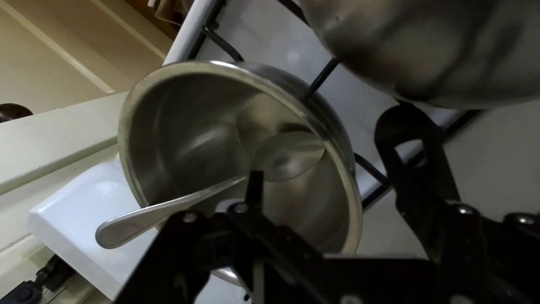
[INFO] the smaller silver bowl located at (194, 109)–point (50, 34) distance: 87.2 cm
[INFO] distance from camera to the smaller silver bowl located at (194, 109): 24.8 cm
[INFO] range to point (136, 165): 23.1 cm
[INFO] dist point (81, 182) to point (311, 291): 33.3 cm
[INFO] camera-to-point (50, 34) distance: 85.7 cm
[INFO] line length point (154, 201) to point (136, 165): 3.2 cm
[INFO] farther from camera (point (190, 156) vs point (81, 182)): point (81, 182)
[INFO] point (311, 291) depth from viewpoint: 7.2 cm
